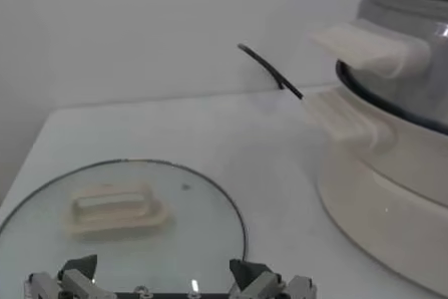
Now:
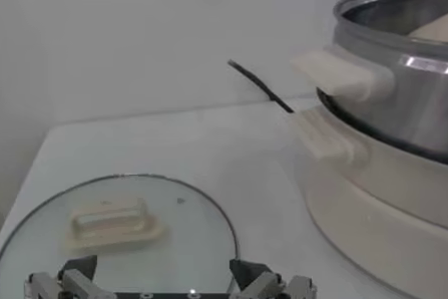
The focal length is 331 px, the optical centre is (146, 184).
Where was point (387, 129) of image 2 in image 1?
[416, 109]
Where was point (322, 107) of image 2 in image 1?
[342, 88]
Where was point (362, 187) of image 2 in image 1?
[383, 172]
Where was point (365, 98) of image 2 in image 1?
[395, 74]
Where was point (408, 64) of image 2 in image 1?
[445, 35]
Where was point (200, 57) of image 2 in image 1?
[209, 40]
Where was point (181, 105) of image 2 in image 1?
[187, 91]
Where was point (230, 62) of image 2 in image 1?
[240, 46]
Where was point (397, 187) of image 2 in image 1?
[424, 172]
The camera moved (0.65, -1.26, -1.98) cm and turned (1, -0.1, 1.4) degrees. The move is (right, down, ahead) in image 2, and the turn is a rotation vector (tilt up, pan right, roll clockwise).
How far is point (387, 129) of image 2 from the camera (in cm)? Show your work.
Same point in image 1: (416, 109)
Lens distortion: small
With the camera's turn undone = (416, 109) rotated by (-1, 0.1, -1.4) degrees = (414, 108)
Parallax in x = 414 - 387 = 27 px
Pixels from centre = 414 - 146 = 268 px
Depth = (focal length * move right - pixels from centre * move ahead) / parallax = (331 * 0.65 - 268 * (-1.98)) / 27 = (215.15 - (-530.64)) / 27 = 745.79 / 27 = 27.6 cm
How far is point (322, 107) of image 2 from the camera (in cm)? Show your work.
Same point in image 1: (342, 88)
Lens distortion: small
With the camera's turn undone = (342, 88) rotated by (-1, 0.1, -1.4) degrees = (339, 89)
Parallax in y = 89 - 107 = -18 px
Pixels from centre = 89 - 184 = -95 px
Depth = (focal length * move down - pixels from centre * move ahead) / parallax = (331 * (-1.26) - (-95) * (-1.98)) / (-18) = (-417.06 - 188.1) / (-18) = -605.16 / (-18) = 33.6 cm
